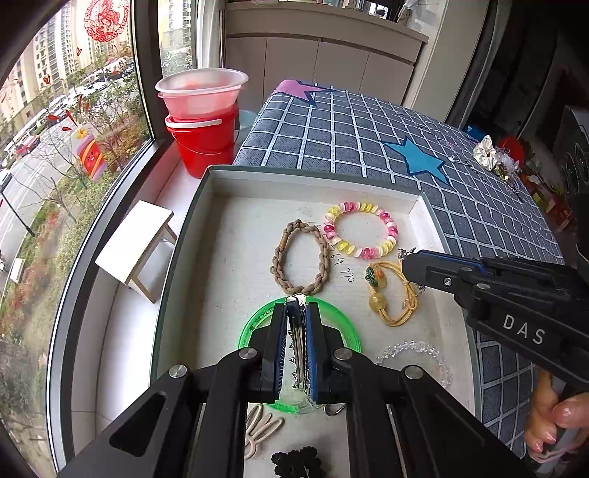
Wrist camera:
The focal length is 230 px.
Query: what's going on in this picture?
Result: a black gripper is reaching into a pale tray of bracelets and hair accessories, next to a big window and a checked cloth.
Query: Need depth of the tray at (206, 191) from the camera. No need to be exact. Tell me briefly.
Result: Around 7 inches.
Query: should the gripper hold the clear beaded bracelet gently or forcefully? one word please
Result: gently
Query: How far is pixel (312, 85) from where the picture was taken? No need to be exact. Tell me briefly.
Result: Looks like 18 inches.
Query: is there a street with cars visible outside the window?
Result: yes, there's a road with cars on it down below.
